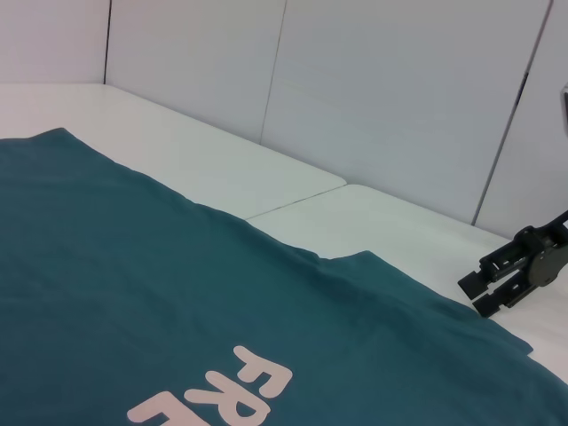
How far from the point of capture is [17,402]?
12.01 inches

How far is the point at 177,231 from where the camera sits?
551 mm

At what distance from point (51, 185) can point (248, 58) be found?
1.521 feet

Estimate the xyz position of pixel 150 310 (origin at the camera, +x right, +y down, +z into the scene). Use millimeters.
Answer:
(-98, 72, 414)

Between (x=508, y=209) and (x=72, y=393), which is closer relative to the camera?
(x=72, y=393)

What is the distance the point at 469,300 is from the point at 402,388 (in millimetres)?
196

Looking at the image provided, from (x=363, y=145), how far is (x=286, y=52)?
0.673 feet

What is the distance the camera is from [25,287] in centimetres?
40.9

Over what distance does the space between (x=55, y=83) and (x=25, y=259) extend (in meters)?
0.689

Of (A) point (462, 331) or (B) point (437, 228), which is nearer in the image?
(A) point (462, 331)

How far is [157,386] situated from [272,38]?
698mm

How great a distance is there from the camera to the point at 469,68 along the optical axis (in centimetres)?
74.5

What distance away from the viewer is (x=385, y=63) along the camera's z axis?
80.8 cm

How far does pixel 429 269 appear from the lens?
0.604 metres

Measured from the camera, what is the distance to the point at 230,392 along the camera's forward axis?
1.142 ft

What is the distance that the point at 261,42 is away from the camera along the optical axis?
918 mm

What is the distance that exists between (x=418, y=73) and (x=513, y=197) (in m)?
0.220

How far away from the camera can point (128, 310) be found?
40.8 cm

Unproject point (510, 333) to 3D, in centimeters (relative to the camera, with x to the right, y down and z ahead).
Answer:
(20.9, 10.5, 49.2)

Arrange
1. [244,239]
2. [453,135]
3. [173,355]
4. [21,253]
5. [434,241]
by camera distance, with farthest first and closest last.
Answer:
[453,135] > [434,241] > [244,239] > [21,253] > [173,355]

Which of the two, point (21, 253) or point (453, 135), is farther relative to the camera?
point (453, 135)

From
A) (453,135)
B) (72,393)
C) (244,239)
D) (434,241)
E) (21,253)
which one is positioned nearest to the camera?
(72,393)

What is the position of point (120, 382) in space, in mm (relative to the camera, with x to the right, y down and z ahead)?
(-97, 103, 336)
